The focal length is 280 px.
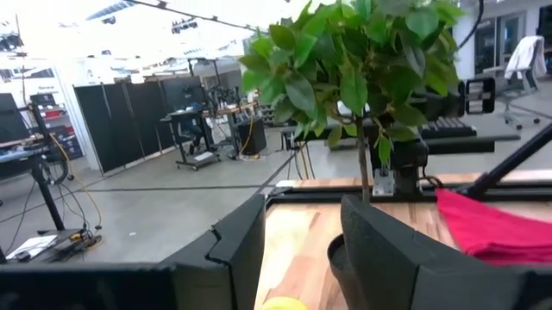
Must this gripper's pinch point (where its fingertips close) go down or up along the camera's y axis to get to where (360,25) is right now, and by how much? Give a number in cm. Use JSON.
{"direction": "up", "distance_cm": 14.3}

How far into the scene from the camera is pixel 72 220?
10.958 feet

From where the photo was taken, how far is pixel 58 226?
2.98 m

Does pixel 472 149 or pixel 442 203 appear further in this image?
pixel 472 149

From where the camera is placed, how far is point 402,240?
0.07 m

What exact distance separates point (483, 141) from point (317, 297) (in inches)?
36.68

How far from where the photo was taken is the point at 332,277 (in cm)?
54.3

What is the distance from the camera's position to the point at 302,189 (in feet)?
3.27

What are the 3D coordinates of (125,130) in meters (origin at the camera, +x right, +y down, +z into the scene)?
(-2.745, -0.498, 4.985)

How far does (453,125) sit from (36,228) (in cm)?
418.4

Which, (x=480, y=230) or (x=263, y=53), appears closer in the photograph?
(x=263, y=53)

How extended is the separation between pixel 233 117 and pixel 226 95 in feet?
2.08

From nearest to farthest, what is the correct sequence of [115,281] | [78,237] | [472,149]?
[115,281], [472,149], [78,237]

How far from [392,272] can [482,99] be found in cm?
50.7

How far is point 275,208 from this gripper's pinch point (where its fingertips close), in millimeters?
801

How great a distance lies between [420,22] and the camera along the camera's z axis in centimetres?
23.2

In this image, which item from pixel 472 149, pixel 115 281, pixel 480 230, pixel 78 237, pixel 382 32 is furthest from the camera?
pixel 78 237

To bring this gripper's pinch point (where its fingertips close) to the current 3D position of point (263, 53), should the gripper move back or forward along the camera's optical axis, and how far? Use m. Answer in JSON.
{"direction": "forward", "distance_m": 0.155}

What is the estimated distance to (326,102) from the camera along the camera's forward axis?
0.29 meters

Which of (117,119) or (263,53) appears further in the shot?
(117,119)

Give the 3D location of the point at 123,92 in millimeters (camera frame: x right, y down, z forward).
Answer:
(-2718, -1155, 4876)

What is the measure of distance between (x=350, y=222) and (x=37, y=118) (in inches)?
122.86

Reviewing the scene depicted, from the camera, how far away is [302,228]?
74.6cm

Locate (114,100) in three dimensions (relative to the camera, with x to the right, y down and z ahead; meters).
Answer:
(-2.842, -1.004, 4.801)

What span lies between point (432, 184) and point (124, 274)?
2.945ft

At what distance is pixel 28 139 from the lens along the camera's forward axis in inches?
95.81

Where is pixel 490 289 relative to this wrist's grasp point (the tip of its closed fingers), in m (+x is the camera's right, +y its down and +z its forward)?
(0.020, 0.000, -0.070)
